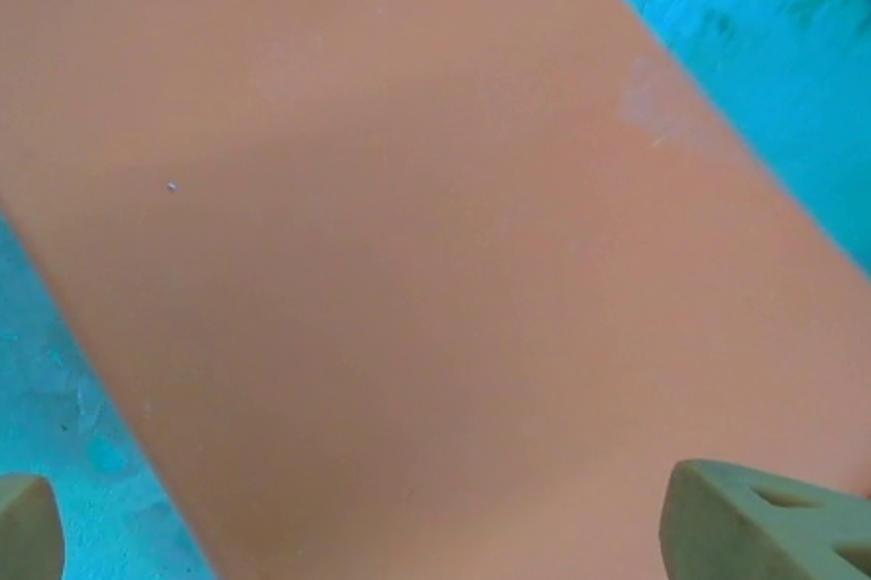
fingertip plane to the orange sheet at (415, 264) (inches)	3
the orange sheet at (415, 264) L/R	right
